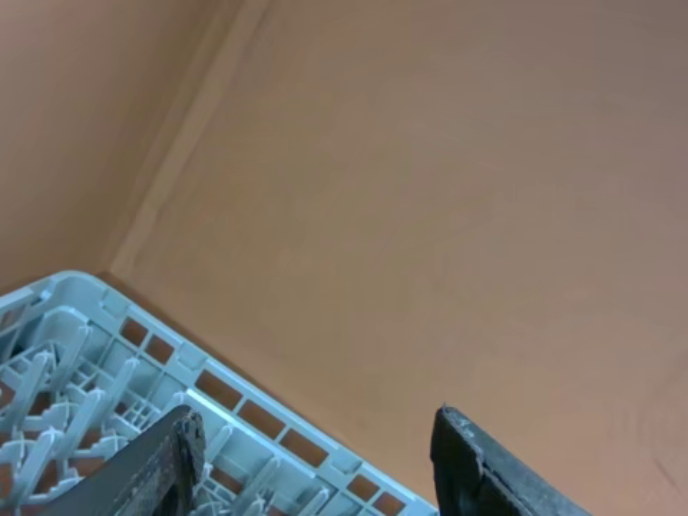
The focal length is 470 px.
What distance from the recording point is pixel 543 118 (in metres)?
0.49

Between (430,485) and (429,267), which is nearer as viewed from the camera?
(429,267)

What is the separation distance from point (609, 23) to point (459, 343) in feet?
1.18

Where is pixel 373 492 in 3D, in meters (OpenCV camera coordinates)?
(0.029, 0.240, 0.476)

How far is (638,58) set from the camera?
463mm

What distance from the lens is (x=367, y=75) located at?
511 mm

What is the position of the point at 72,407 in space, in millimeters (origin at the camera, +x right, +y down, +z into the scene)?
(-240, 132, 394)

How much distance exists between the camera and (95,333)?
18.05 inches

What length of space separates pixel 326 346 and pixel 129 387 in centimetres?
23.3

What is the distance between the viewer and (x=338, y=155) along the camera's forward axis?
53.6 cm

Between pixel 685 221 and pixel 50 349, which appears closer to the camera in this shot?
pixel 50 349

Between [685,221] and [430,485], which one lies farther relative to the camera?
[430,485]

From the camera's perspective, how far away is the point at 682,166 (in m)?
0.48

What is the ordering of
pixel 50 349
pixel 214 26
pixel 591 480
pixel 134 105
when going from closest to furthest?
pixel 50 349
pixel 134 105
pixel 214 26
pixel 591 480

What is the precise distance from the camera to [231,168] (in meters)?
0.56

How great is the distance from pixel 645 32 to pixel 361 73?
273mm

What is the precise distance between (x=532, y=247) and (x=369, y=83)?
9.96 inches

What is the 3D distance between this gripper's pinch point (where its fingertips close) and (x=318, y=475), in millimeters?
421

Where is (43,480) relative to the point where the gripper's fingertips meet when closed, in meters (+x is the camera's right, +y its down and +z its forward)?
(-0.230, 0.141, 0.254)

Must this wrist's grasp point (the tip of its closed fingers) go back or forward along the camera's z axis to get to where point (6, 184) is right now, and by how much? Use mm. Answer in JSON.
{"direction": "forward", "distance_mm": 281}

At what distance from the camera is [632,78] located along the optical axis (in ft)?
1.53

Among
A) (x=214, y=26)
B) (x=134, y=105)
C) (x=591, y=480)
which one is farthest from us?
(x=591, y=480)

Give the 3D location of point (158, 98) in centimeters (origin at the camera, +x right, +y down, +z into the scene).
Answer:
(-20.8, -17.9, 50.5)

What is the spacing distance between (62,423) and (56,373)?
6.0cm

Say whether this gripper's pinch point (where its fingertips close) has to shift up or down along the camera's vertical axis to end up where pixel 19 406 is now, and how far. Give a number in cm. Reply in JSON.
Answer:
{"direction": "down", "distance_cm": 8.8}

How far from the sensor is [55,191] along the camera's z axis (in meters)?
0.44

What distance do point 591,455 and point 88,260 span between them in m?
0.65
